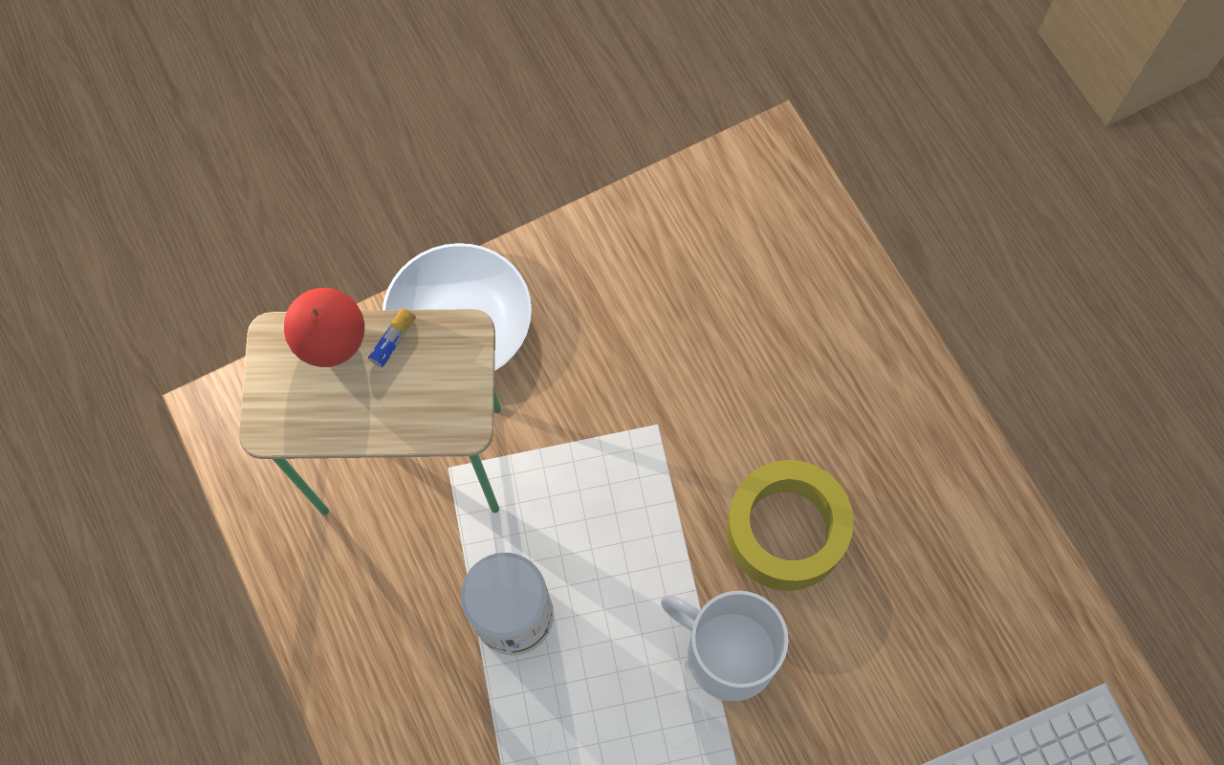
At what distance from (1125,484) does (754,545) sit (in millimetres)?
1250

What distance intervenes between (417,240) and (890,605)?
1.388m

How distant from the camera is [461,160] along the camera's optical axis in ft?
8.236

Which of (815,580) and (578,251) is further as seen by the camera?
(578,251)

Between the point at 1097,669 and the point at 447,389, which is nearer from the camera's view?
the point at 447,389

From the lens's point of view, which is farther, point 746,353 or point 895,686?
point 746,353

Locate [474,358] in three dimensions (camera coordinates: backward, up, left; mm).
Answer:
(-1136, 20, 112)

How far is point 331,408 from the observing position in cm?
112.4

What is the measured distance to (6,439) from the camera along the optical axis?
2.353 meters

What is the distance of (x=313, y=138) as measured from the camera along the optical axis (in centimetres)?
253.0

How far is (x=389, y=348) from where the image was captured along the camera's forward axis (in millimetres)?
1127

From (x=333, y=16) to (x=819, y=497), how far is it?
1694 millimetres

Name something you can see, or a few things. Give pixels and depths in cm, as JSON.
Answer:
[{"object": "mug", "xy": [732, 643], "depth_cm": 128.2}]

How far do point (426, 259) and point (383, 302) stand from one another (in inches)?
2.43

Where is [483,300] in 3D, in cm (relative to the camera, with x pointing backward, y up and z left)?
(-139.8, 8.2, 12.9)

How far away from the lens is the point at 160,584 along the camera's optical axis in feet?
7.440

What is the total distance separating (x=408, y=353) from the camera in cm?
113.8

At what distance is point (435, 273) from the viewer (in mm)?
1397
